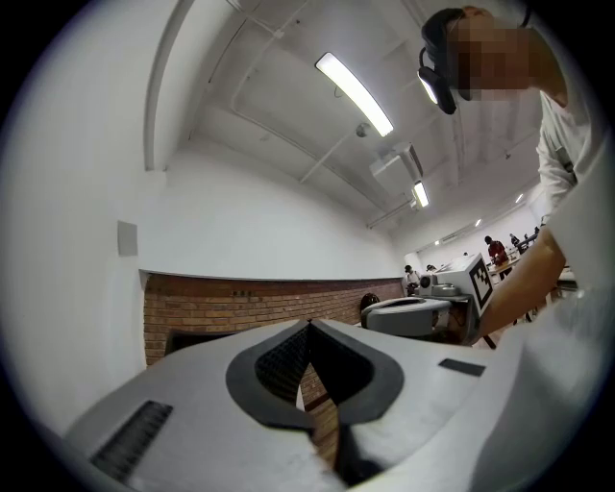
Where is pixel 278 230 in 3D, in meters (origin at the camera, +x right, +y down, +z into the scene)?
(-0.378, -0.202, 1.723)

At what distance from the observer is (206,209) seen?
3.940 feet

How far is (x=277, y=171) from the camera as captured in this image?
214.8 cm

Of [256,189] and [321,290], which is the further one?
[321,290]

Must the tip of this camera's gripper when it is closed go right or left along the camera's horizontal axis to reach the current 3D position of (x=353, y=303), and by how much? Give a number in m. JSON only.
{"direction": "right", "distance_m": 0.717}

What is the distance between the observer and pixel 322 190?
111.20 inches

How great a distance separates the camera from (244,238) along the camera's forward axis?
138.7 centimetres

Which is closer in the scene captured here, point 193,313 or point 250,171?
point 193,313

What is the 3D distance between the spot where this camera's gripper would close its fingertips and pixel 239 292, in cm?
135.9

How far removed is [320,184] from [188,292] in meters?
2.631

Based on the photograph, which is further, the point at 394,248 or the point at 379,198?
the point at 394,248

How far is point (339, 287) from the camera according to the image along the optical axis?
7.175 ft

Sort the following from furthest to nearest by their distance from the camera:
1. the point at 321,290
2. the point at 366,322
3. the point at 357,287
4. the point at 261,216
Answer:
1. the point at 357,287
2. the point at 321,290
3. the point at 261,216
4. the point at 366,322

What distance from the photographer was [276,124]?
1.687m

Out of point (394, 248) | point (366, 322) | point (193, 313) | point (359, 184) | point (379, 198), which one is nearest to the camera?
point (366, 322)

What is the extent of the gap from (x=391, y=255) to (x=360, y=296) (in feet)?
8.162

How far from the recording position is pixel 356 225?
10.731 ft

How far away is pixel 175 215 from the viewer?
3.190 ft

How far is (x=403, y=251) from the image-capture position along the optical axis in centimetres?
443.0

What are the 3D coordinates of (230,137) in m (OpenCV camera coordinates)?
(-1.087, -1.498, 1.564)

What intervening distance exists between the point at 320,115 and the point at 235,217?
1848 mm

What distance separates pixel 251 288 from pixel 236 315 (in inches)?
11.34

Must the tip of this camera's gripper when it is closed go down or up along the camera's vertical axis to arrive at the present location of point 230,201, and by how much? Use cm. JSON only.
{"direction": "up", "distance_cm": 54.5}

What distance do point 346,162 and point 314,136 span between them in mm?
807

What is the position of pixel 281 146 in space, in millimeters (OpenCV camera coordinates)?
(-419, -1486, 1872)

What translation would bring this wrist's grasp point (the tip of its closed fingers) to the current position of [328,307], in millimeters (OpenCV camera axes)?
(248, 784, 1769)

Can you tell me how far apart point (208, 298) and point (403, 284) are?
5.154m
